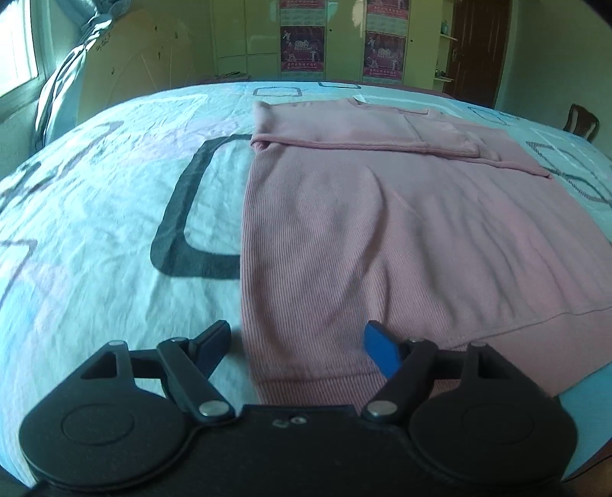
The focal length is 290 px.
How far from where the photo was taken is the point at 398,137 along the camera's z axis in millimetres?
368

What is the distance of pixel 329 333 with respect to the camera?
159 millimetres

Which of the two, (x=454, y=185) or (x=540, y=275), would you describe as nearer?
(x=540, y=275)

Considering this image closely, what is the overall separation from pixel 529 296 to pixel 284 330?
0.202 m

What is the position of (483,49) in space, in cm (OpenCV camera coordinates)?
(217.7, -250.6, 211.8)

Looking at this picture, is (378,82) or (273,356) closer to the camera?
(273,356)

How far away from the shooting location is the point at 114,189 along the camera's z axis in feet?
0.865

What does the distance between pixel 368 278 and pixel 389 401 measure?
12.9 centimetres

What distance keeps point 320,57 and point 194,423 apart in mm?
2765

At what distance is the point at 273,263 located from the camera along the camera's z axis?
19.2cm

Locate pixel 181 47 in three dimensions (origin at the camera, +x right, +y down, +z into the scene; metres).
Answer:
(-0.744, -1.339, 1.300)

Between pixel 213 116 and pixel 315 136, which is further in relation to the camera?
pixel 213 116

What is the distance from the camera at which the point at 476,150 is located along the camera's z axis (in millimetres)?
367

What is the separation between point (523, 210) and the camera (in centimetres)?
26.7

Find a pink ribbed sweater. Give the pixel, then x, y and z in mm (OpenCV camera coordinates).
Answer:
(382, 229), at (67, -26, 223)

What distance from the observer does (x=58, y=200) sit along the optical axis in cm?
26.1

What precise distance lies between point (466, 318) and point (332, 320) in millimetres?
94

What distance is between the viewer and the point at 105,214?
0.764 ft
